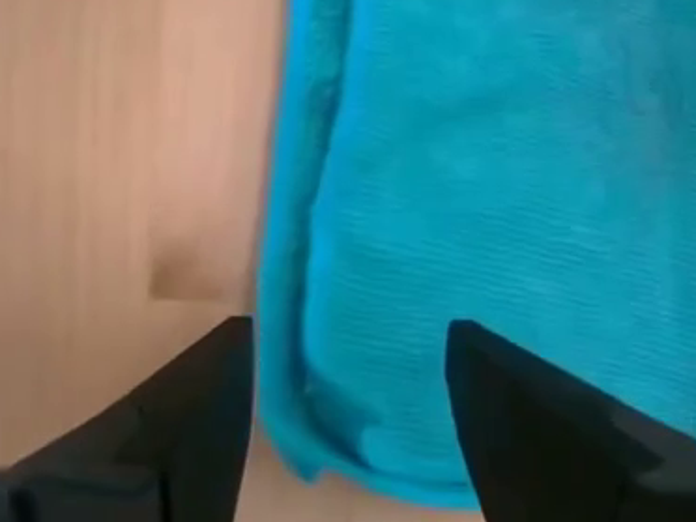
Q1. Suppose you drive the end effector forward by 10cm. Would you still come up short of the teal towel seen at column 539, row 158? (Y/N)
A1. N.

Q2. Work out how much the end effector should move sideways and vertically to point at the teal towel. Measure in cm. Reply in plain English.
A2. Before approaching the teal towel, the arm must first move 5cm to the right and 2cm up.

